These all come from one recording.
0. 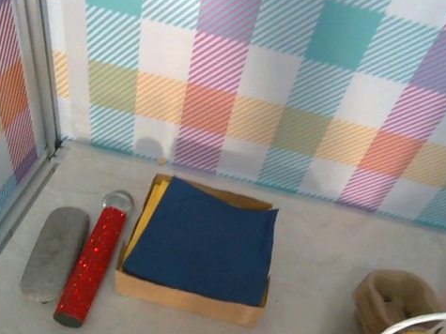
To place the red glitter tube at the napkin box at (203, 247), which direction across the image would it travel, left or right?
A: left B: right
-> B
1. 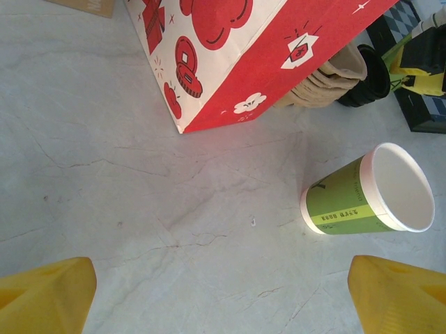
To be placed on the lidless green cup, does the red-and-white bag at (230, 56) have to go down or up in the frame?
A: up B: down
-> B
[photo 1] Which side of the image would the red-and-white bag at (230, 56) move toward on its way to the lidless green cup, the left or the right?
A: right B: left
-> A
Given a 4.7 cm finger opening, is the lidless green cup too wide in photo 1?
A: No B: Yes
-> B
